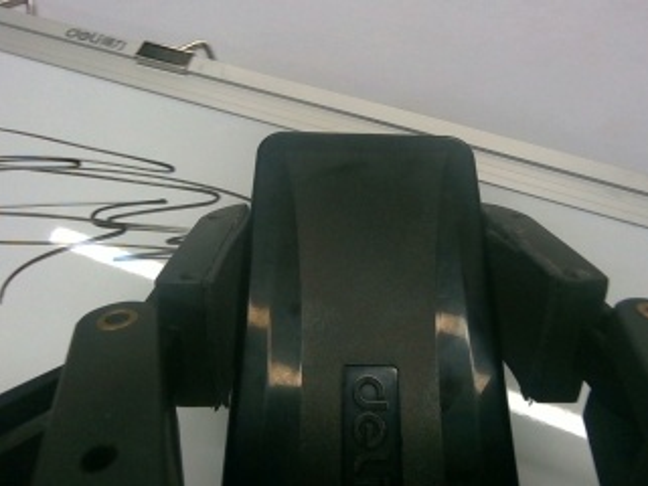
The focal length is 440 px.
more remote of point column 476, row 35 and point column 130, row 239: Point column 476, row 35.
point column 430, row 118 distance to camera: 5 inches.
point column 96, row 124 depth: 5 inches.
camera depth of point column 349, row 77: 6 inches.
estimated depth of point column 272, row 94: 6 inches.
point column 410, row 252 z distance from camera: 3 inches.
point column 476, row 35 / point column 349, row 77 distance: 2 inches.
